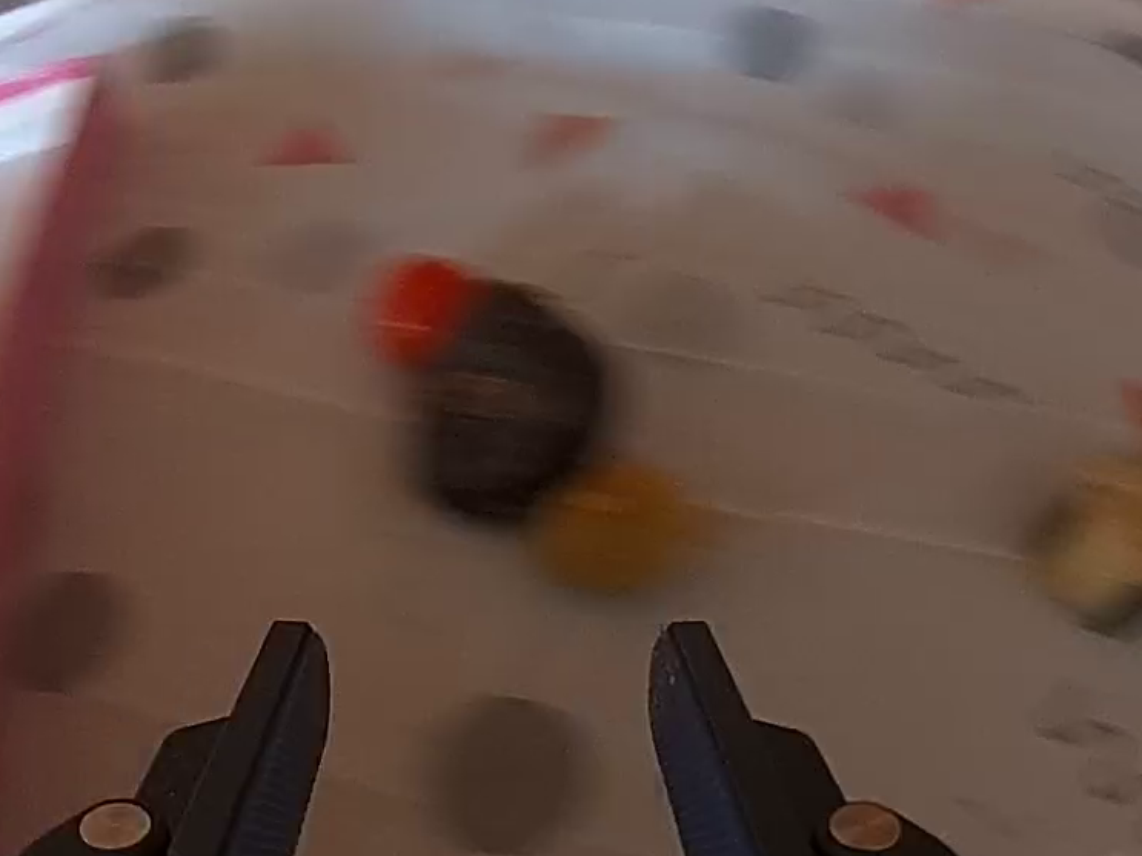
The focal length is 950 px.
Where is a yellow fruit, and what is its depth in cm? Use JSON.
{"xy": [617, 529], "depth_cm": 17.7}
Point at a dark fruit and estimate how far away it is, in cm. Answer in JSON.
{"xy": [509, 414], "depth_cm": 19.1}
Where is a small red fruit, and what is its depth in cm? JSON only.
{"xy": [420, 306], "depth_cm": 22.0}
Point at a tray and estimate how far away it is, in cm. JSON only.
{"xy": [17, 398], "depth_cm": 21.8}
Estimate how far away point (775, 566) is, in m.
0.188
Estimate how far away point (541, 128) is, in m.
0.290
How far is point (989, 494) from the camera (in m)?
0.191
